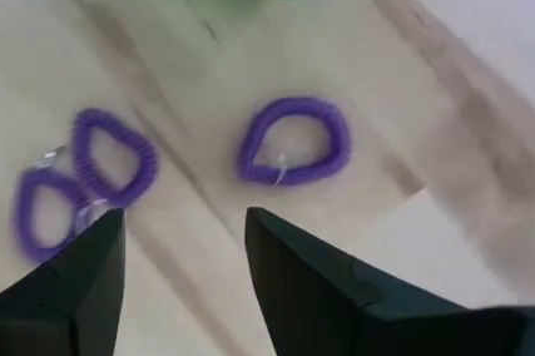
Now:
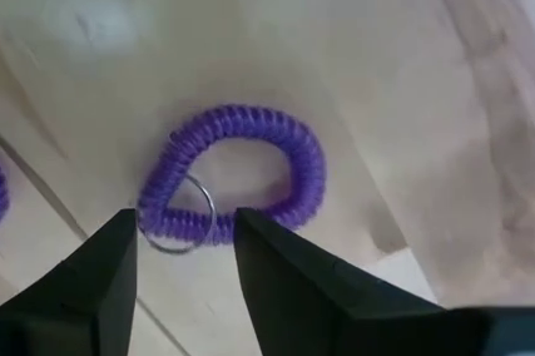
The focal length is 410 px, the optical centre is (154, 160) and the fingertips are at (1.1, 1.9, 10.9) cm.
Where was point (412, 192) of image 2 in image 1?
[417, 148]
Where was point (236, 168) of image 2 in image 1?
[294, 136]
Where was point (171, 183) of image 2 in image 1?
[253, 148]
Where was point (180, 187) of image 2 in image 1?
[259, 151]
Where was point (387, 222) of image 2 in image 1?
[403, 170]
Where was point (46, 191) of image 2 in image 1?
[178, 160]
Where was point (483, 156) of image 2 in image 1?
[456, 121]
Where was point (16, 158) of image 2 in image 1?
[163, 143]
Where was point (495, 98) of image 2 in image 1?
[451, 82]
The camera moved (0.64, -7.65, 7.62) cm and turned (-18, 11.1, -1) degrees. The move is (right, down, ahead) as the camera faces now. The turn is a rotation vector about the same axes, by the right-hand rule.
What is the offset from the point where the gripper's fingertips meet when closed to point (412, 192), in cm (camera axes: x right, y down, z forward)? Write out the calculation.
In image 1: (417, 148)
Lens distortion: small
Without the rotation = (417, 148) rotated by (18, -11.1, 1) degrees = (328, 25)
Disparity in y = 25 - 192 = -167 px
Pixels from centre = 25 - 160 = -135 px
Depth = (focal length * move down - pixels from centre * move ahead) / disparity = (410 * (-7.65) - (-135) * 7.62) / (-167) = (-3136.5 - (-1028.7)) / (-167) = -2107.8 / (-167) = 12.6 cm
Right of the camera = (x - centre x) * depth / focal length = (412 - 154) * 12.6 / 410 = 7.9 cm
Down from the camera = (y - centre y) * depth / focal length = (192 - 160) * 12.6 / 410 = 1.0 cm
Offset = (right, down, depth) - fingertips = (7.9, 1.0, 12.6) - (1.1, 1.9, 10.9) = (6.8, -0.9, 1.7) cm
Between the fingers? no
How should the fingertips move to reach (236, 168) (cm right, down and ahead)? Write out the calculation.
In image 1: (294, 136)
Lens distortion: small
Without the rotation = (294, 136) rotated by (18, -11.1, 1) degrees = (217, 6)
Disparity in y = 6 - 168 = -162 px
Pixels from centre = 6 - 160 = -154 px
Depth = (focal length * move down - pixels from centre * move ahead) / disparity = (410 * (-7.65) - (-154) * 7.62) / (-162) = (-3136.5 - (-1173.48)) / (-162) = -1963.02 / (-162) = 12.1 cm
Right of the camera = (x - centre x) * depth / focal length = (236 - 154) * 12.1 / 410 = 2.4 cm
Down from the camera = (y - centre y) * depth / focal length = (168 - 160) * 12.1 / 410 = 0.2 cm
Offset = (right, down, depth) - fingertips = (2.4, 0.2, 12.1) - (1.1, 1.9, 10.9) = (1.3, -1.7, 1.2) cm
Between the fingers? no
